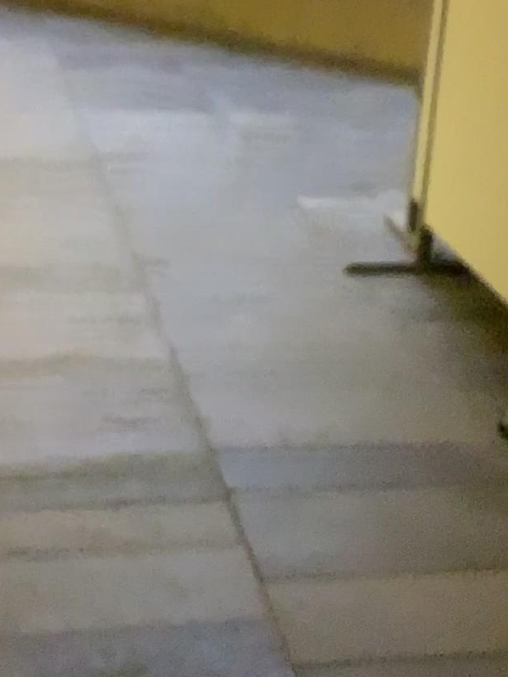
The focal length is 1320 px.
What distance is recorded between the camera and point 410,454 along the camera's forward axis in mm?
2613

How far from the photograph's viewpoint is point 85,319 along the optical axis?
10.3ft

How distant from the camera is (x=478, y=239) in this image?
10.7ft

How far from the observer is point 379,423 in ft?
8.96

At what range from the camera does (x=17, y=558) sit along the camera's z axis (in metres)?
2.16

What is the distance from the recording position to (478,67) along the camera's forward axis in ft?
10.5

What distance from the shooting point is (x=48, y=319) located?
3.12 meters

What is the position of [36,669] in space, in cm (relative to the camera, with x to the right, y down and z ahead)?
(-30, 46, 191)

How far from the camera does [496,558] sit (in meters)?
2.28

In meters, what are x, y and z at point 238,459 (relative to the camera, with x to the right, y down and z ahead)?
(-0.03, 0.23, 2.54)

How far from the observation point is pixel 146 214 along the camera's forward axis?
3926 millimetres
